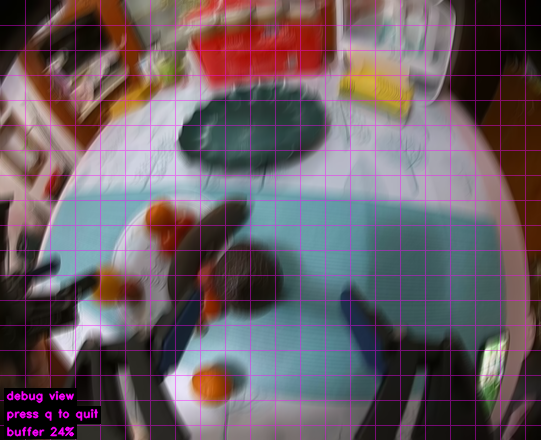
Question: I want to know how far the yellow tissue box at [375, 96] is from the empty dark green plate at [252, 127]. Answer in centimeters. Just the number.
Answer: 22.1

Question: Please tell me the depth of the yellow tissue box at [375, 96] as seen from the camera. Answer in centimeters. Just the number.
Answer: 26.3

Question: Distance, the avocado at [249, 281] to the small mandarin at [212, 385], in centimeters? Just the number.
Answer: 10.3

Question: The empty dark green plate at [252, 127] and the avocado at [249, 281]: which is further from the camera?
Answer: empty dark green plate

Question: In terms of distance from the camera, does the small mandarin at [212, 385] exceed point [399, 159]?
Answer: no

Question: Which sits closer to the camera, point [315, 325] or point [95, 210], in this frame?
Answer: point [315, 325]

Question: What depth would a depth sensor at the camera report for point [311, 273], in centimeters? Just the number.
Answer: 20.3

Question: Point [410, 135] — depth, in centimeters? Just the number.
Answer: 26.4

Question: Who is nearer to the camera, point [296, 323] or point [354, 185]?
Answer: point [296, 323]

